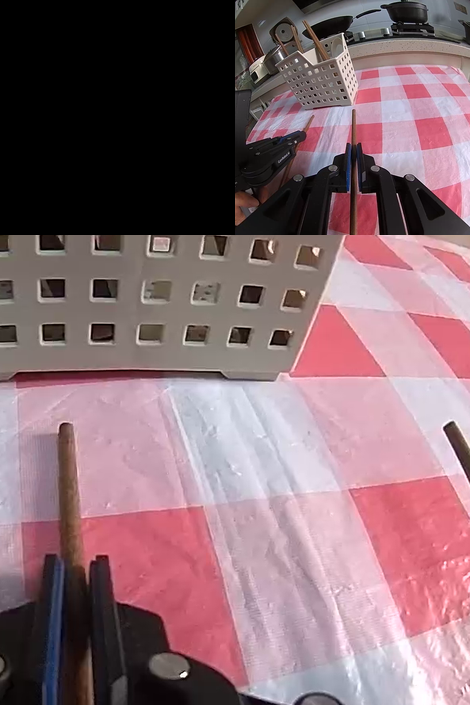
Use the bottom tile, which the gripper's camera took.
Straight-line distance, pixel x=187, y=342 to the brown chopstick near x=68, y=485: 7.0 centimeters.
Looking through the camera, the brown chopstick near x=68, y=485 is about 14.0 centimeters away.
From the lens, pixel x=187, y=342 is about 17.5 centimeters away.
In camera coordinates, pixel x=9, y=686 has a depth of 7.2 centimeters.
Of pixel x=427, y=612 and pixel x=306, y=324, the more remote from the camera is pixel x=306, y=324.
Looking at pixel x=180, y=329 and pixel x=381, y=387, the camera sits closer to pixel x=180, y=329.
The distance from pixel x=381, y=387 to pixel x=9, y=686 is 20.1 centimeters.
